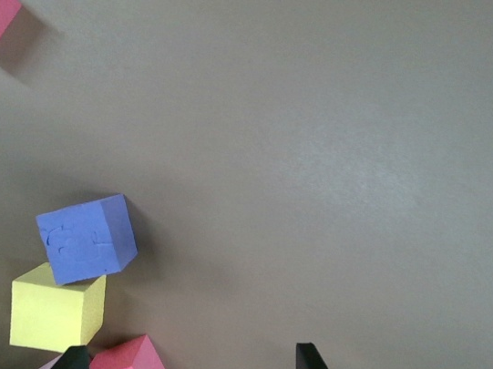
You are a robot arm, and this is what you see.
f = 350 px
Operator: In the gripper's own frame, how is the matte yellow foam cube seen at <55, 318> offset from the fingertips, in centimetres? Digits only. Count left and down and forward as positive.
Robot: (+12.7, +4.1, +13.7)
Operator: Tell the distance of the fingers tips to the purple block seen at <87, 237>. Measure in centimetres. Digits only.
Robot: 16.6
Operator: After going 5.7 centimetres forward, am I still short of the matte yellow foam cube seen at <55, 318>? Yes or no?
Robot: Yes.
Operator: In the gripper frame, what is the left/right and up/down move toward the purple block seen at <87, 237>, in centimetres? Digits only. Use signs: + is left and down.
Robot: (+9.4, -3.0)
